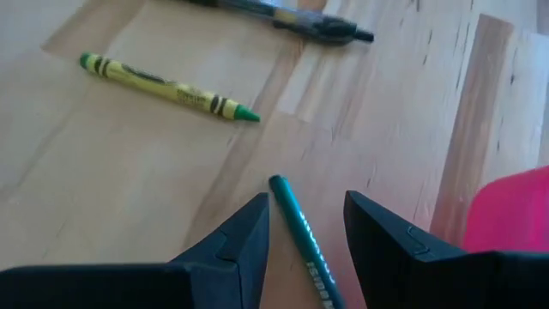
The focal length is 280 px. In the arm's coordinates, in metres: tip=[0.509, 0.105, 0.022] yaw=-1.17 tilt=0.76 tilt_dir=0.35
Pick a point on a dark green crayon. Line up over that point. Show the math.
Dark green crayon: pixel (302, 233)
Going straight down, the gripper lands at: (302, 209)
Error right in the image: about 0.000 m
Error up in the image: about -0.010 m
Image right, in the arm's axes = (cos(yaw), sin(yaw)) = (cos(-1.17), sin(-1.17)) = (0.390, -0.921)
Image up, in the arm's axes = (-sin(yaw), cos(yaw)) = (0.921, 0.390)
Move = error right * image right + error up * image up = 0.000 * (0.390, -0.921) + (-0.010) * (0.921, 0.390) = (-0.009, -0.004) m
New position = tip + move = (0.509, 0.105) + (-0.009, -0.004) = (0.500, 0.101) m
Length of the move = sqrt((-0.009)^2 + (-0.004)^2) = 0.010 m
Lined up before the move (within 0.02 m)? 0.010 < 0.02, so yes
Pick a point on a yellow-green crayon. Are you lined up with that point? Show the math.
Yellow-green crayon: pixel (169, 86)
Going straight down, the gripper lands at: (302, 209)
Error right in the image: about -0.063 m
Error up in the image: about 0.057 m
Image right, in the arm's axes = (cos(yaw), sin(yaw)) = (cos(-1.17), sin(-1.17)) = (0.390, -0.921)
Image up, in the arm's axes = (-sin(yaw), cos(yaw)) = (0.921, 0.390)
Move = error right * image right + error up * image up = -0.063 * (0.390, -0.921) + 0.057 * (0.921, 0.390) = (0.028, 0.080) m
New position = tip + move = (0.509, 0.105) + (0.028, 0.080) = (0.537, 0.185) m
Length of the move = sqrt(0.028^2 + 0.080^2) = 0.085 m
Lined up (within 0.02 m)? 0.085 >= 0.02, so no
